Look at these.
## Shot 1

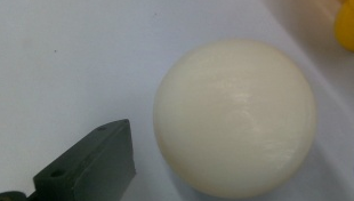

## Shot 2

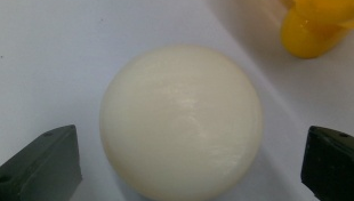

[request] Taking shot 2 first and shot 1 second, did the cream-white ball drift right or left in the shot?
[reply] right
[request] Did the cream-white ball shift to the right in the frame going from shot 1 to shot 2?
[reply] no
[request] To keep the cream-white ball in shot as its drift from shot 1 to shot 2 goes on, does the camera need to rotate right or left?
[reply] left
